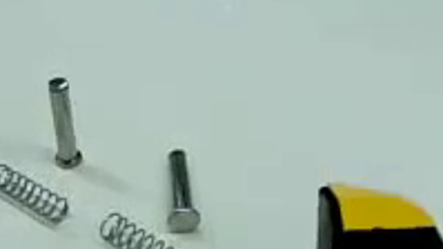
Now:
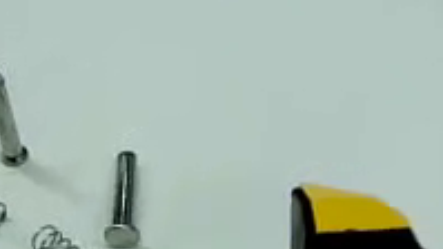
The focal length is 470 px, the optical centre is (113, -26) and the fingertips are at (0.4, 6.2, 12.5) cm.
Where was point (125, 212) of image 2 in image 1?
[184, 201]
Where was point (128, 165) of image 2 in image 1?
[179, 163]
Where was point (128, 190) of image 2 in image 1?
[183, 183]
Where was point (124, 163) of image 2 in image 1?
[175, 161]
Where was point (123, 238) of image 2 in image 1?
[187, 222]
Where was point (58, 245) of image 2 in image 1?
[125, 230]
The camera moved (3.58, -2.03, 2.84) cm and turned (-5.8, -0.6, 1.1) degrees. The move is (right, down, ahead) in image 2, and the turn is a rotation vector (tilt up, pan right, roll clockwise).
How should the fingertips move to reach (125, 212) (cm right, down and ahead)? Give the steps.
In image 1: (184, 201)
Lens distortion: large, but it has little effect on this depth
With the camera's turn undone = (184, 201) rotated by (5.8, 0.6, -1.1) degrees = (190, 144)
Parallax in y = 144 − 212 = -68 px
Pixels from centre = 144 − (-26) = 170 px
Depth = (focal length × move down − pixels from centre × move ahead) / parallax = (470 × (-2.03) − 170 × 2.84) / (-68) = (-954.1 − 482.8) / (-68) = -1436.9 / (-68) = 21.1 cm
Right of the camera ≈ 0.6 cm
Down from the camera ≈ 11.7 cm
From the fingertips = (right, down, depth) − fingertips = (0.6, 11.7, 21.1) − (0.4, 6.2, 12.5) = (0.2, 5.5, 8.6) cm
Between the fingers? no
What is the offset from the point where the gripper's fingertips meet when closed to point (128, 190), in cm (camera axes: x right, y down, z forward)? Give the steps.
In image 1: (183, 183)
Lens distortion: large, but it has little effect on this depth
With the camera's turn undone = (183, 183) rotated by (5.8, 0.6, -1.1) degrees = (189, 127)
Parallax in y = 127 − 190 = -63 px
Pixels from centre = 127 − (-26) = 153 px
Depth = (focal length × move down − pixels from centre × move ahead) / parallax = (470 × (-2.03) − 153 × 2.84) / (-63) = (-954.1 − 434.52) / (-63) = -1388.62 / (-63) = 22.0 cm
Right of the camera ≈ 0.8 cm
Down from the camera ≈ 11.0 cm
From the fingertips = (right, down, depth) − fingertips = (0.8, 11.0, 22.0) − (0.4, 6.2, 12.5) = (0.4, 4.8, 9.5) cm
Between the fingers? no
